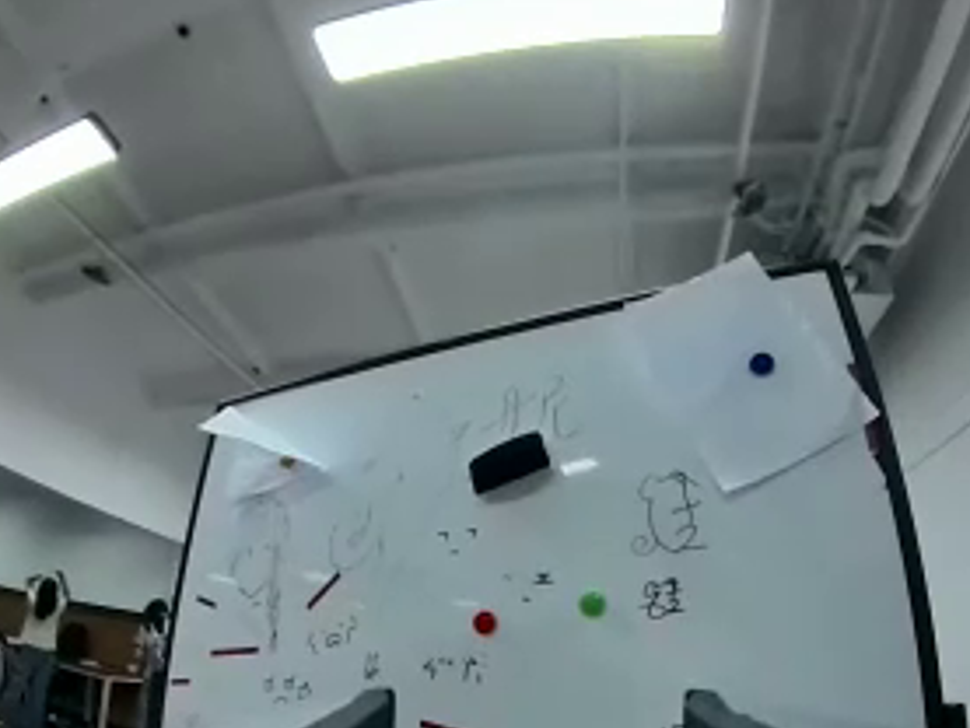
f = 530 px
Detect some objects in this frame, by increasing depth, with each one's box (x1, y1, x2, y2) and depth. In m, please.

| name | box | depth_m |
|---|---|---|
| white paper sheet | [620, 256, 875, 494] | 0.630 |
| black whiteboard eraser | [469, 430, 550, 497] | 0.683 |

